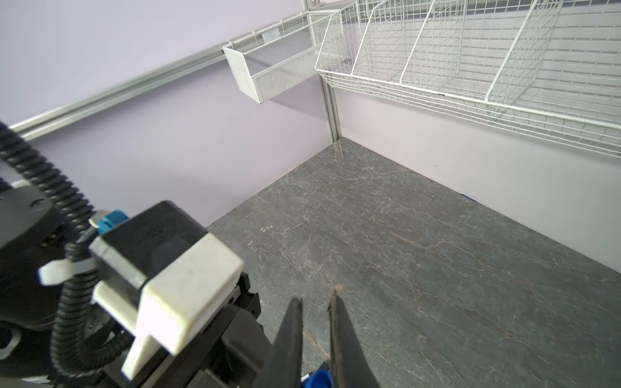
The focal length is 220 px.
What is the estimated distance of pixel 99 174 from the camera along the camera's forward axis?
1.687 feet

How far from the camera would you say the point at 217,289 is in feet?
0.274

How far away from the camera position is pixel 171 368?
11.6cm

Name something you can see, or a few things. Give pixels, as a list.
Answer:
- black ribbed cable (44, 173)
- blue plug (112, 219)

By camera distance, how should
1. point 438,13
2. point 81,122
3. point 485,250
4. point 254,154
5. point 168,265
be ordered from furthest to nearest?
point 254,154 → point 81,122 → point 485,250 → point 438,13 → point 168,265

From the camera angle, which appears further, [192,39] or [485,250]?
[192,39]

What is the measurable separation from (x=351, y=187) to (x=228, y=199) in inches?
15.57

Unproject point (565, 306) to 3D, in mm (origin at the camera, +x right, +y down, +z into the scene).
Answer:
(394, 176, 340)

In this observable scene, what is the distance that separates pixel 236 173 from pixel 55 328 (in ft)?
2.047

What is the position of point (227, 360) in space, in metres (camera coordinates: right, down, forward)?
(-0.053, 0.099, 0.133)

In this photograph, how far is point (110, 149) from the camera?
1.665ft

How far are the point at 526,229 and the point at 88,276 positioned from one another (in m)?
0.623

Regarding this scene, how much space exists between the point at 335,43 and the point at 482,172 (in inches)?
17.20

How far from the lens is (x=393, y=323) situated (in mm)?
382

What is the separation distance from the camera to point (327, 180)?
689mm

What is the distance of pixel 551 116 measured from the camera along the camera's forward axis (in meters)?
0.205

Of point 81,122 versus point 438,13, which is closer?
point 438,13

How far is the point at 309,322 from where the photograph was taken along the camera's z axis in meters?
0.416
